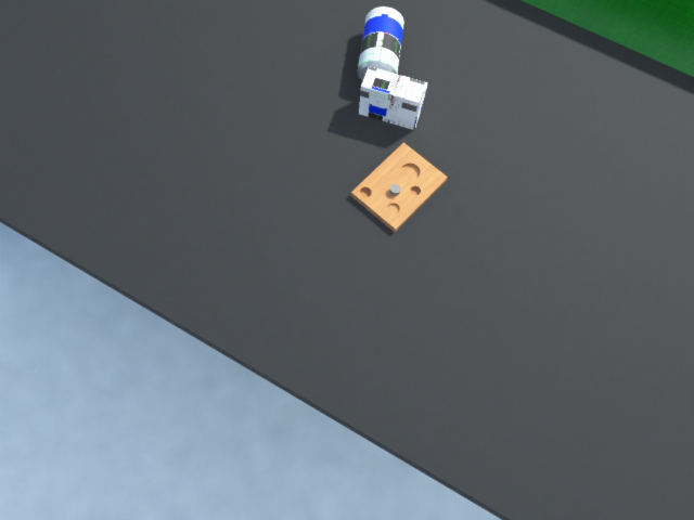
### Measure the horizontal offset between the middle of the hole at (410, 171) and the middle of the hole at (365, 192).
roughly 8.1 cm

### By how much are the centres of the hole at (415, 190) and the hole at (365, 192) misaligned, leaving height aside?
roughly 7.8 cm

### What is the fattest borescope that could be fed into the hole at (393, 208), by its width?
roughly 1.9 cm

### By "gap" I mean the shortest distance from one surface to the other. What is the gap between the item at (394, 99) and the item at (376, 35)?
roughly 1.5 cm

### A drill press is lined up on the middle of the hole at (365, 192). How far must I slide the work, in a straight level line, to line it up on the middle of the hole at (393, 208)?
roughly 5.1 cm

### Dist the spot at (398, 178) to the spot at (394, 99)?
roughly 12.3 cm

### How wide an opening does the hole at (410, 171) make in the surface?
roughly 3.1 cm

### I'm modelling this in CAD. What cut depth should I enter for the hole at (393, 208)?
roughly 0.4 cm

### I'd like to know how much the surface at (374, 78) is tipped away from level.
roughly 0 deg

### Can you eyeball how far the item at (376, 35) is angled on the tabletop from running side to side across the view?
roughly 82 deg

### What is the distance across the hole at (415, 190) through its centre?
roughly 1.7 cm

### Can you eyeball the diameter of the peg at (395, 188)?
roughly 1.6 cm

